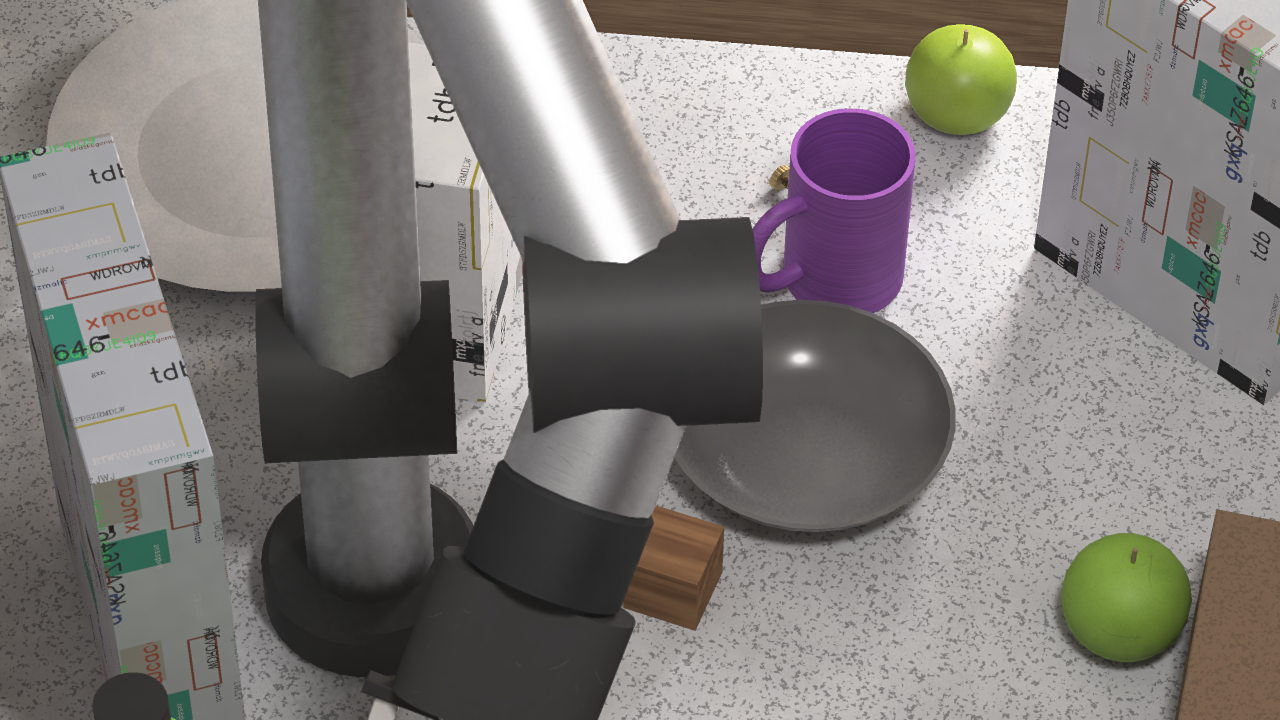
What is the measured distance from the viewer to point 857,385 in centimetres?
200.2

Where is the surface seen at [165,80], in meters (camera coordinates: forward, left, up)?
(2.139, 0.268, 0.158)

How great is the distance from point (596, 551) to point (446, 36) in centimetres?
21.2

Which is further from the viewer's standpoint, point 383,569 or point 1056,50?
point 1056,50

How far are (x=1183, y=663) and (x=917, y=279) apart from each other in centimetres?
28.1

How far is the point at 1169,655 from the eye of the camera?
1902 millimetres

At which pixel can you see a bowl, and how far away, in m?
(829, 423), 1.989 m

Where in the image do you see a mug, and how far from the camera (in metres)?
(844,211), 1.976 metres

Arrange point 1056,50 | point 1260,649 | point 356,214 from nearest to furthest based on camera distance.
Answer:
point 356,214
point 1260,649
point 1056,50

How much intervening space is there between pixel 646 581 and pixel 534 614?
0.386 meters

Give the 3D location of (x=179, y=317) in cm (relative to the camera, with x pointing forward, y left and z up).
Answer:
(203.6, 24.8, 2.3)

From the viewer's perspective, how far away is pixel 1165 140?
1.935m

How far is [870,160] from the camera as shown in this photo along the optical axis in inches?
80.05

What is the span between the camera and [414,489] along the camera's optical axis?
1823 mm

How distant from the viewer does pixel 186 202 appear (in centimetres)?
208.4

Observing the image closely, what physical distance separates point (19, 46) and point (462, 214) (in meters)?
0.399

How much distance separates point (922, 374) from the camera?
1984 millimetres

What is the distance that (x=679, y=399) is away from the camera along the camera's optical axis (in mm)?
1486

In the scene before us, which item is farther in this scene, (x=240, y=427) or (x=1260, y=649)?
(x=240, y=427)
